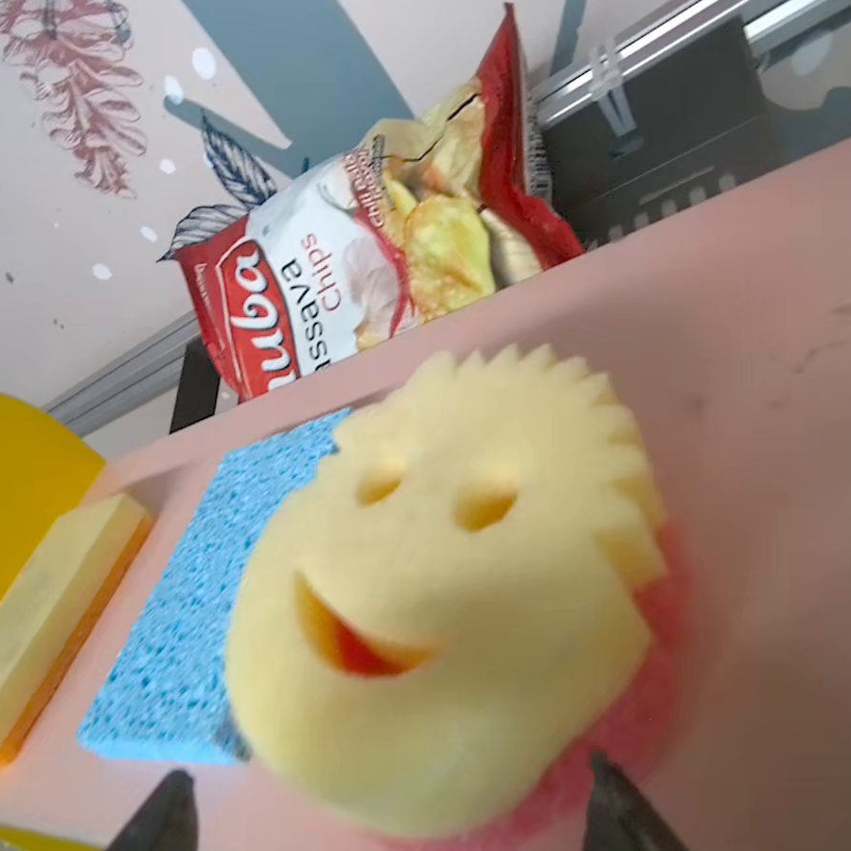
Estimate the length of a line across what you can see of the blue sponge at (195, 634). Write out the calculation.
Actual size ≈ 12.0 cm
Opposite edges: (158, 760), (251, 445)
Size in the image = √((251 - 158)² + (760 - 445)²) = 328 px
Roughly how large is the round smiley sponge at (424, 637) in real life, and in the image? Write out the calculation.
Actual size ≈ 9.5 cm
Opposite edges: (309, 796), (609, 383)
Size in the image = √((609 - 309)² + (796 - 383)²) = 510 px
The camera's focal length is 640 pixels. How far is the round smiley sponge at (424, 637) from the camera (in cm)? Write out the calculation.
Depth = focal length × actual size / size in the image = 640 × 9.5 / 510 = 11.9 cm
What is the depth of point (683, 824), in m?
0.105
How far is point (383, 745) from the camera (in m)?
0.110
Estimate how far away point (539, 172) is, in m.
0.318
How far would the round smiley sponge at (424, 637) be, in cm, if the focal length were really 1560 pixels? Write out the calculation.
Depth = focal length × actual size / size in the image = 1560 × 9.5 / 510 = 29.1 cm
